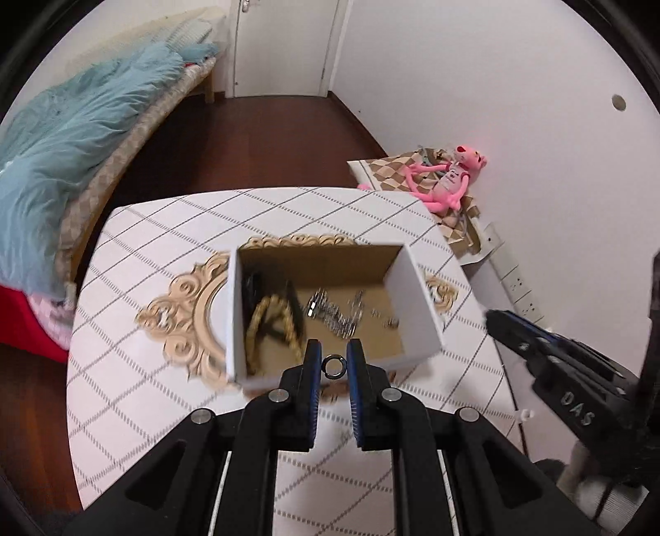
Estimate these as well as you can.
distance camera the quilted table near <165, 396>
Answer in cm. Roughly 19.4 cm.
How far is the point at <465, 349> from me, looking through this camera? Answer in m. Close to 0.285 m.
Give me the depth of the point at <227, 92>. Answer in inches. That's 64.8 in.
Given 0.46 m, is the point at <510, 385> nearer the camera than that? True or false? false
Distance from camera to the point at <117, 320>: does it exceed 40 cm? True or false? false
